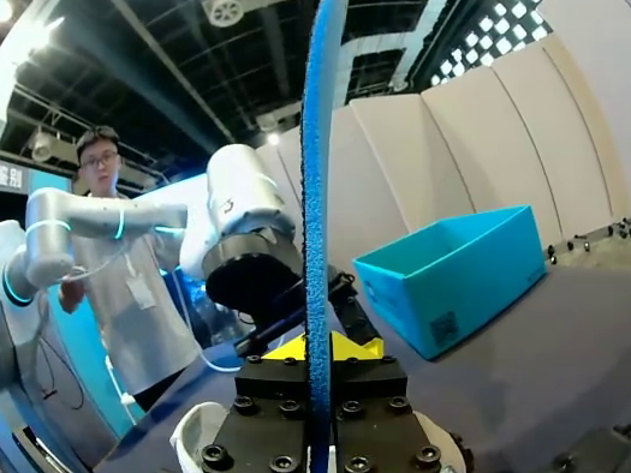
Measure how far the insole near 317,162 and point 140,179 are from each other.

~700.8 centimetres

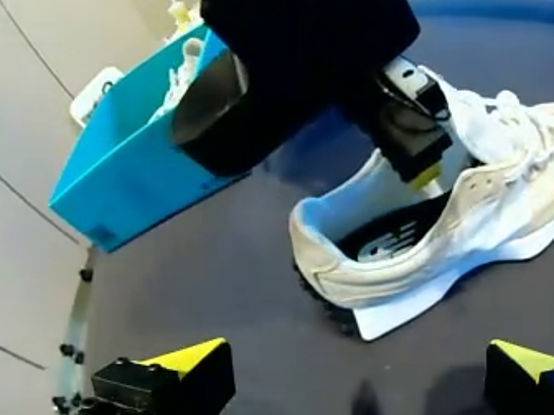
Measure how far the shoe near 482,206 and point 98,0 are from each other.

~272.2 centimetres

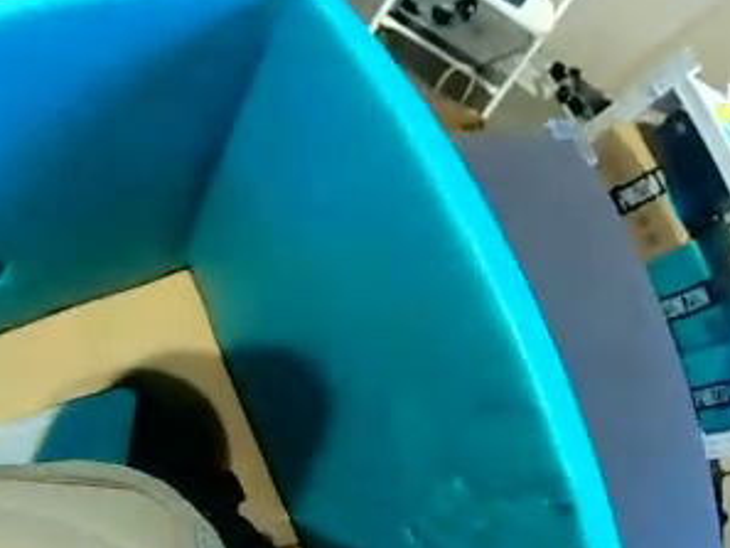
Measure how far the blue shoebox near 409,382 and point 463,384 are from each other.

~1.5 centimetres

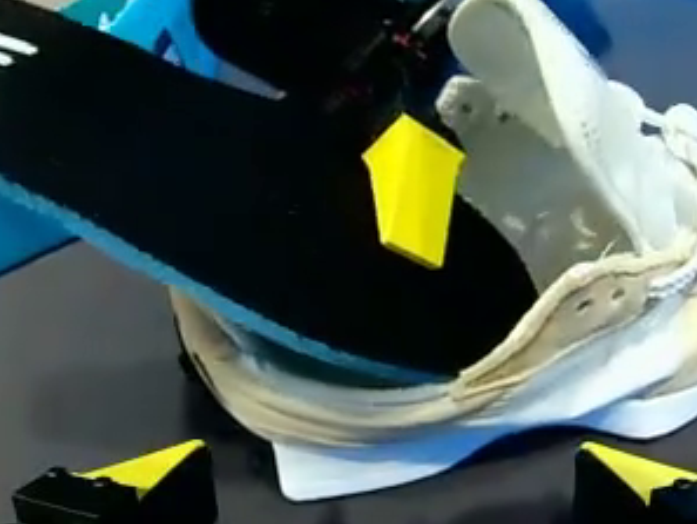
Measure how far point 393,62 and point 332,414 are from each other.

~12.8 centimetres

